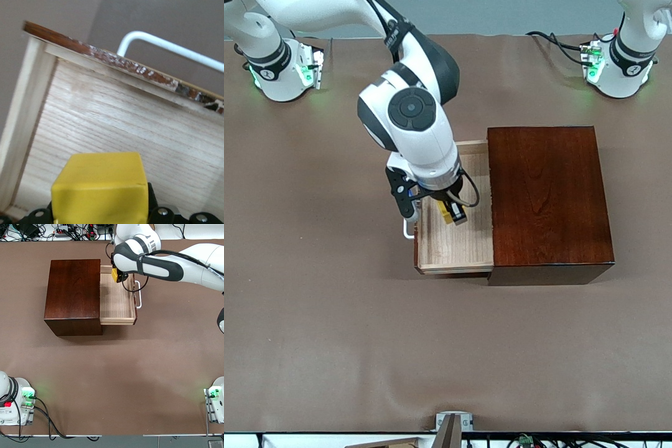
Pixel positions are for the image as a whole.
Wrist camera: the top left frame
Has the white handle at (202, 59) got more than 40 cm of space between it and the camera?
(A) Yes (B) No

B

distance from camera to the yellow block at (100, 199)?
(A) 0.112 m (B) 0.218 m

A

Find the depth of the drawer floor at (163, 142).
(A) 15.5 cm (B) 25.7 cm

B

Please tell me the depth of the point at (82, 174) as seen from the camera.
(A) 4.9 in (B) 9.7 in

A

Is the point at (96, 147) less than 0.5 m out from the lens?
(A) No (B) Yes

B

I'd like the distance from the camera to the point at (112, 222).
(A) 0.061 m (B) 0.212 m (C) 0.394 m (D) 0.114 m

D

